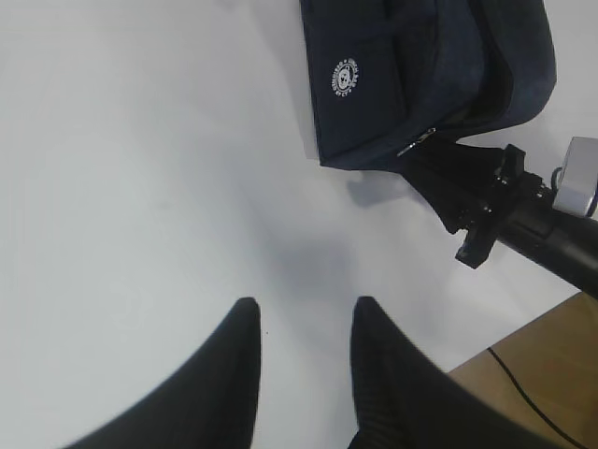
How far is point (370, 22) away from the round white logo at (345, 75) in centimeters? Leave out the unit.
4.7
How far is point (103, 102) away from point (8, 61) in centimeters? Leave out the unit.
8.5
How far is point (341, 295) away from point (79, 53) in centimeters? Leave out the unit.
33.8
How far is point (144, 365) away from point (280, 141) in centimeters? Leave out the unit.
24.4
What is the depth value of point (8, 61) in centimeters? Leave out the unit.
41.3
